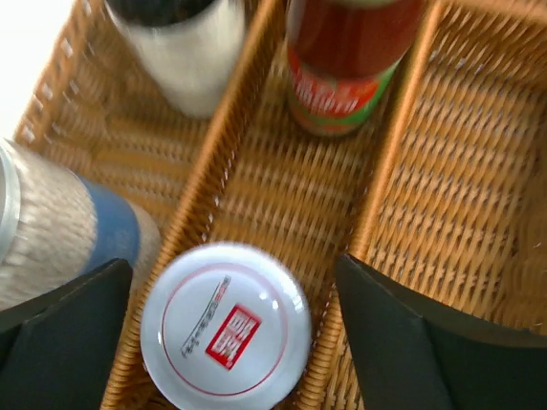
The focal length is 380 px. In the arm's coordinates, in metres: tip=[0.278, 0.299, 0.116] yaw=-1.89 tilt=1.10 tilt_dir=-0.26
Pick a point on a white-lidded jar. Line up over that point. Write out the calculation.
White-lidded jar: pixel (226, 331)
Where the gripper would land: (231, 265)
Gap right in the image ≈ 0.001 m
Gap up in the image ≈ -0.024 m
Image right, in the arm's axes = (cos(yaw), sin(yaw)) = (cos(-1.89), sin(-1.89)) = (-0.314, -0.949)
Image up, in the arm's axes = (-sin(yaw), cos(yaw)) = (0.949, -0.314)
Move = gap right * image right + gap up * image up = 0.001 * (-0.314, -0.949) + (-0.024) * (0.949, -0.314) = (-0.023, 0.007) m
New position = tip + move = (0.278, 0.299) + (-0.023, 0.007) = (0.255, 0.306) m
Distance to move = sqrt((-0.023)^2 + 0.007^2) = 0.024 m
Lined up before moving (within 0.02 m)? 0.024 >= 0.02, so no
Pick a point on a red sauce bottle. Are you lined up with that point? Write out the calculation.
Red sauce bottle: pixel (350, 60)
Where the gripper would land: (231, 265)
Gap right in the image ≈ 0.051 m
Gap up in the image ≈ 0.078 m
Image right, in the arm's axes = (cos(yaw), sin(yaw)) = (cos(-1.89), sin(-1.89)) = (-0.314, -0.949)
Image up, in the arm's axes = (-sin(yaw), cos(yaw)) = (0.949, -0.314)
Move = gap right * image right + gap up * image up = 0.051 * (-0.314, -0.949) + 0.078 * (0.949, -0.314) = (0.058, -0.073) m
New position = tip + move = (0.278, 0.299) + (0.058, -0.073) = (0.336, 0.226) m
Distance to move = sqrt(0.058^2 + (-0.073)^2) = 0.093 m
Lined up (within 0.02 m)? 0.093 >= 0.02, so no
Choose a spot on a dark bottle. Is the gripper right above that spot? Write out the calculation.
Dark bottle: pixel (181, 41)
Where the gripper would land: (231, 265)
Gap right in the image ≈ -0.022 m
Gap up in the image ≈ 0.100 m
Image right, in the arm's axes = (cos(yaw), sin(yaw)) = (cos(-1.89), sin(-1.89)) = (-0.314, -0.949)
Image up, in the arm's axes = (-sin(yaw), cos(yaw)) = (0.949, -0.314)
Move = gap right * image right + gap up * image up = -0.022 * (-0.314, -0.949) + 0.100 * (0.949, -0.314) = (0.102, -0.011) m
New position = tip + move = (0.278, 0.299) + (0.102, -0.011) = (0.380, 0.288) m
Distance to move = sqrt(0.102^2 + (-0.011)^2) = 0.103 m
Lined up (within 0.02 m)? 0.103 >= 0.02, so no
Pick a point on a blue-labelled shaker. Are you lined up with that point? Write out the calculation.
Blue-labelled shaker: pixel (23, 223)
Where the gripper would land: (231, 265)
Gap right in the image ≈ -0.052 m
Gap up in the image ≈ 0.008 m
Image right, in the arm's axes = (cos(yaw), sin(yaw)) = (cos(-1.89), sin(-1.89)) = (-0.314, -0.949)
Image up, in the arm's axes = (-sin(yaw), cos(yaw)) = (0.949, -0.314)
Move = gap right * image right + gap up * image up = -0.052 * (-0.314, -0.949) + 0.008 * (0.949, -0.314) = (0.024, 0.047) m
New position = tip + move = (0.278, 0.299) + (0.024, 0.047) = (0.302, 0.346) m
Distance to move = sqrt(0.024^2 + 0.047^2) = 0.053 m
Lined up (within 0.02 m)? 0.053 >= 0.02, so no
